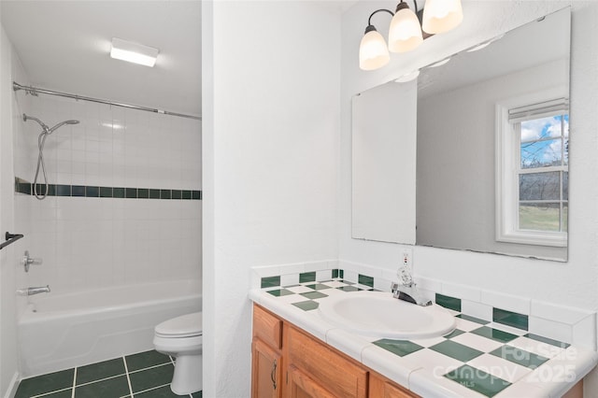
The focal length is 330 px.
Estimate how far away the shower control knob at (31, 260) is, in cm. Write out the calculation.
Opposite edges: (23, 270), (41, 260)
Real size ≈ 15.2 cm
Apparent size = √((41 − 23)² + (270 − 260)²) = 21 px
Distance = focal length × real size / apparent size = 330 × 15.2 / 21 = 238.9 cm
